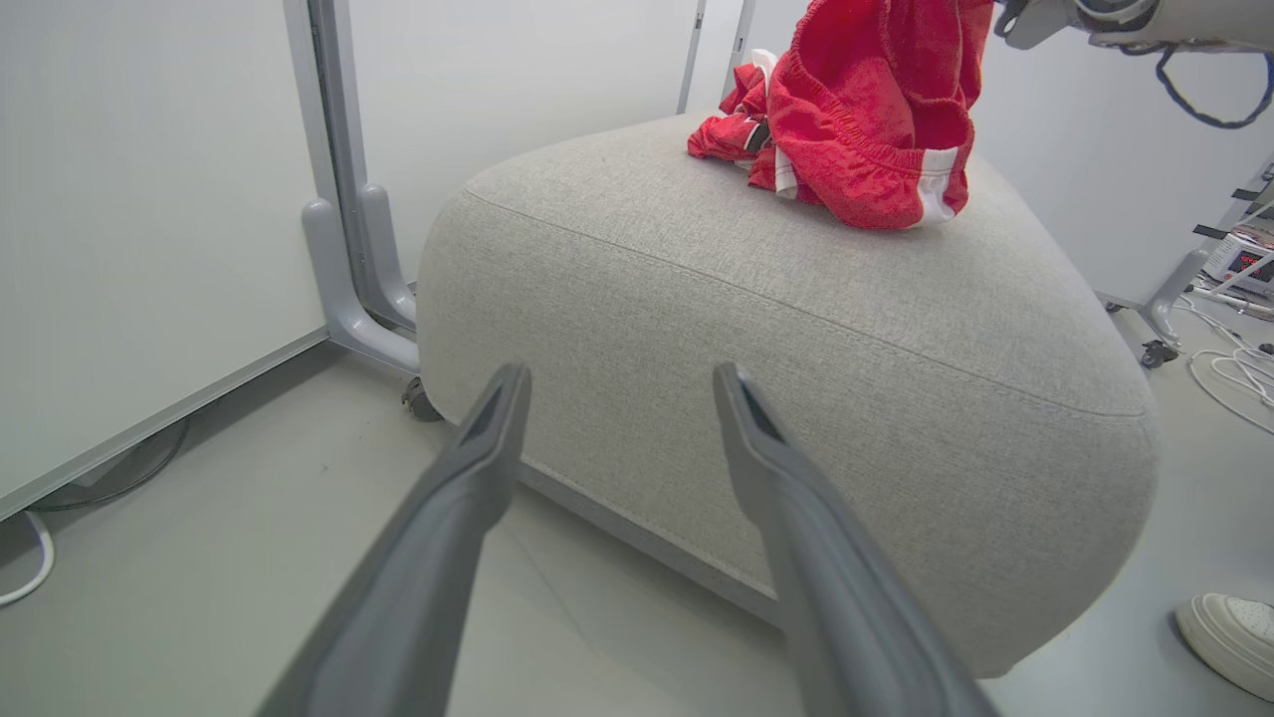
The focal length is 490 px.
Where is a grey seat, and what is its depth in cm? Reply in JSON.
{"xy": [795, 330], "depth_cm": 29.3}
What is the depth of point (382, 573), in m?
0.06
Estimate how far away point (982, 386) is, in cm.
26.4
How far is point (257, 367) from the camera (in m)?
0.56
